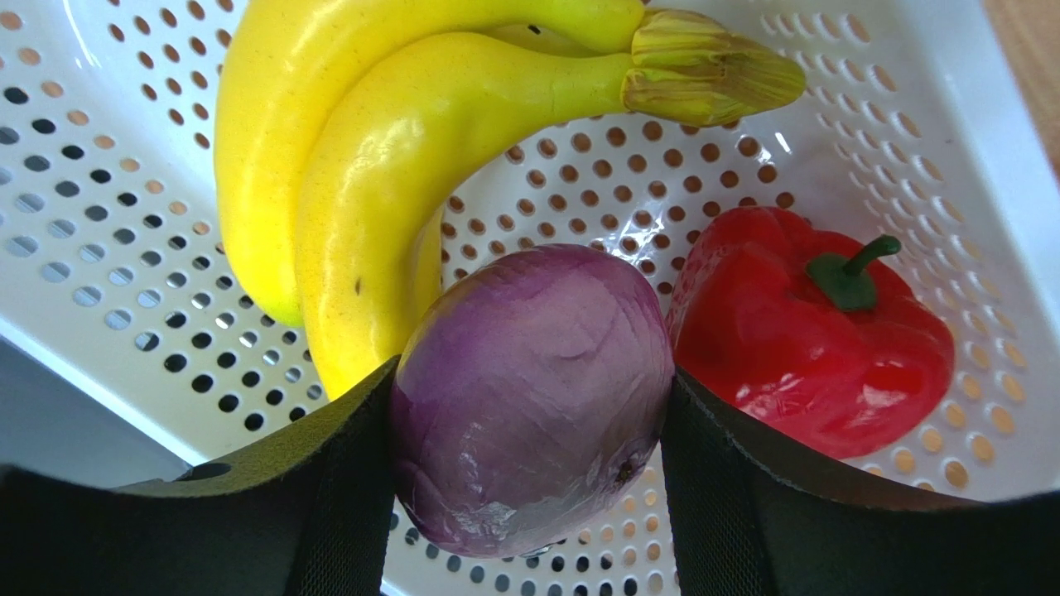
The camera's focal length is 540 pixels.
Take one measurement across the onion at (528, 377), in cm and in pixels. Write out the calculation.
Real size ≈ 6.4 cm
Opposite edges: (513, 254), (549, 544)
Size in the image = √((549 − 513)² + (544 − 254)²) = 292 px
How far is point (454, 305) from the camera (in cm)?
11.6
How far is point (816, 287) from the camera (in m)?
0.15
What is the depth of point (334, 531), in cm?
8.7
